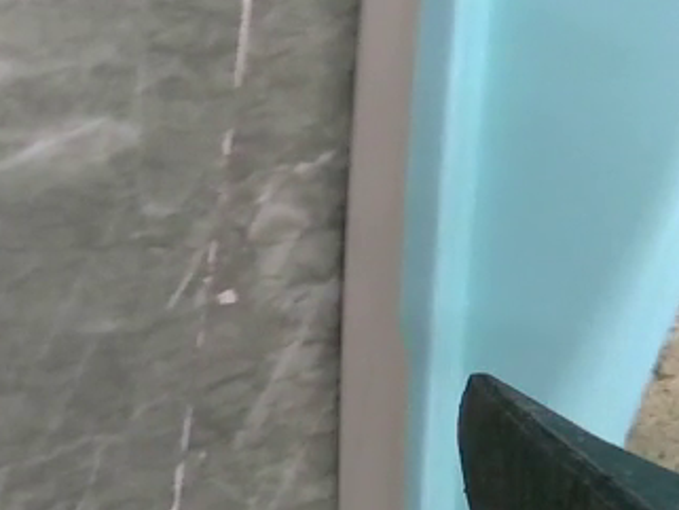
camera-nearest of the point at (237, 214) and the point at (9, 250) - The point at (9, 250)
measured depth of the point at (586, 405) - 223 millimetres
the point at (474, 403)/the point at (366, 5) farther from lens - The point at (366, 5)
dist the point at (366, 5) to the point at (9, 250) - 152 millimetres
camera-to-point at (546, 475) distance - 106 millimetres
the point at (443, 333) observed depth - 236 millimetres
